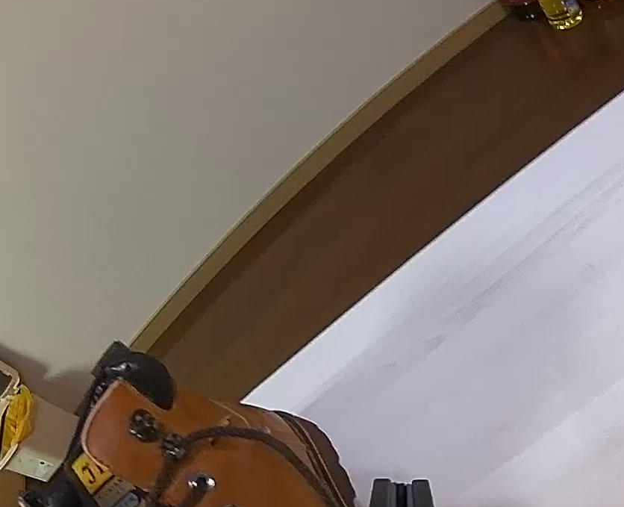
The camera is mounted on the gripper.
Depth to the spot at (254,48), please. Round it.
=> 65 in from the camera.
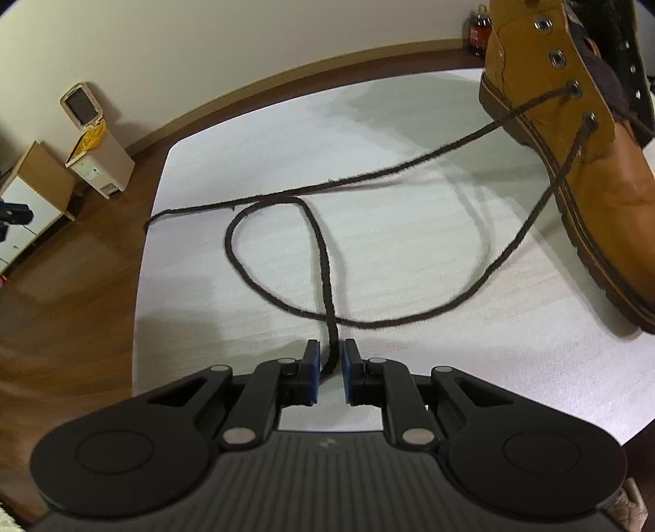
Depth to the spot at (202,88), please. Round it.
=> 51 in from the camera.
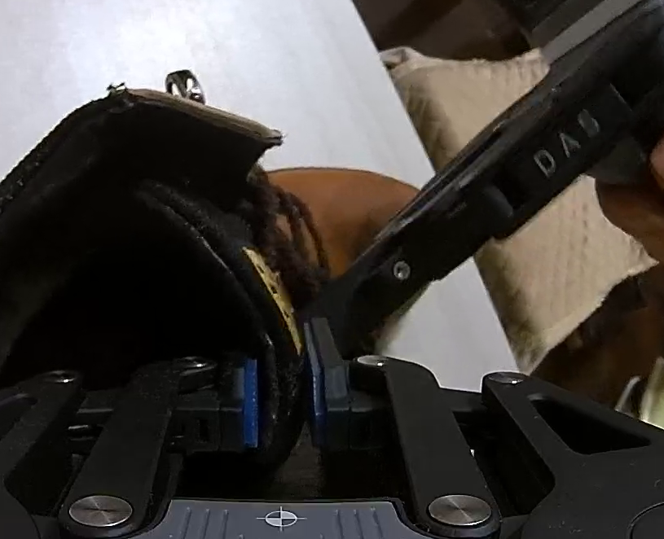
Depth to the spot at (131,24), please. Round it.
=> 12 in from the camera.
